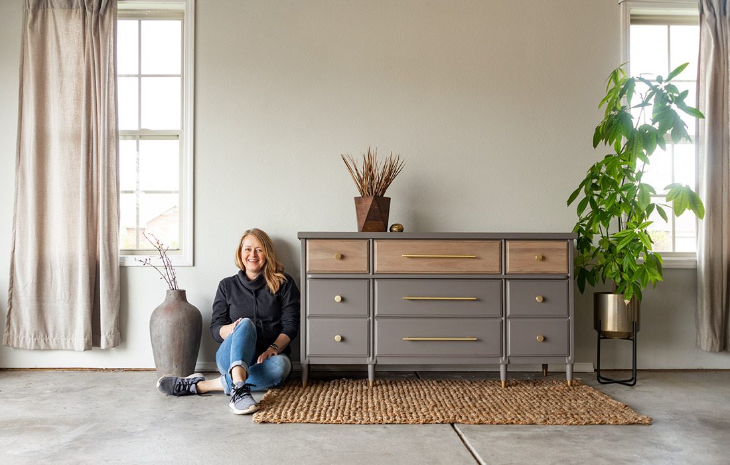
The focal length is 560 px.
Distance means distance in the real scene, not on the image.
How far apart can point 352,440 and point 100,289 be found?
6.78 feet

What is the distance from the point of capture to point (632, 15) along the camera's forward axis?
3820mm

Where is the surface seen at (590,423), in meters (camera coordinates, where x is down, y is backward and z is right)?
(0.84, -2.49, 1.00)

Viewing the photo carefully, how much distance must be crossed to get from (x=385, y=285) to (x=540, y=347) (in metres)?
0.93

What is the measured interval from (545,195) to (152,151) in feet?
8.50

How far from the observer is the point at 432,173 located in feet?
12.0

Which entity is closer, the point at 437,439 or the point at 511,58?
the point at 437,439

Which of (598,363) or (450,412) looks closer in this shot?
(450,412)

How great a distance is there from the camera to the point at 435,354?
312 centimetres

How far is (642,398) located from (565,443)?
3.27 feet

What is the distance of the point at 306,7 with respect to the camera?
3.67 meters

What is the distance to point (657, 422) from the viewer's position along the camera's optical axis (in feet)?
8.33

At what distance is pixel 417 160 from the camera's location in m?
3.67

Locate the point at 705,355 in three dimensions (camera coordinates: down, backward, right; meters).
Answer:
(0.80, -3.69, 2.22)

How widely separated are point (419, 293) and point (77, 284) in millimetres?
2119

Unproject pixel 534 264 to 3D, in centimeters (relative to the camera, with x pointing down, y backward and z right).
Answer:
(18, -317, 95)

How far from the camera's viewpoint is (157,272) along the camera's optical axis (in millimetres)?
3633

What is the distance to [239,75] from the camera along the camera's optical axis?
366 centimetres

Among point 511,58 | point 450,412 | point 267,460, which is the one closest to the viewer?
point 267,460

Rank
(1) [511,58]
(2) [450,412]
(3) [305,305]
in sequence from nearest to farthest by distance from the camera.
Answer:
(2) [450,412] → (3) [305,305] → (1) [511,58]

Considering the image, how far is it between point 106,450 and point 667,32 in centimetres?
412

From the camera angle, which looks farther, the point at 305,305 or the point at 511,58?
the point at 511,58

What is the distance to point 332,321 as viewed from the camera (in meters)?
3.12
